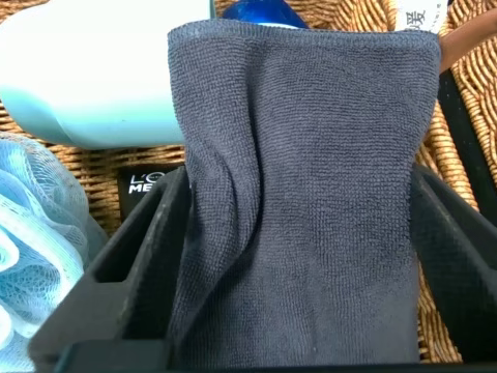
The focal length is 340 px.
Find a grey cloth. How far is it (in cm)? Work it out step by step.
Location: (304, 103)
Endpoints: (193, 193), (408, 193)
Apparent size = 408 - 193 = 215 px
Real size ≈ 7.6 cm
Distance = focal length × real size / apparent size = 340 × 7.6 / 215 = 12.0 cm
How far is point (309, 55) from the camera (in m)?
0.109
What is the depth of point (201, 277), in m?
0.121
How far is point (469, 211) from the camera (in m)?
0.099
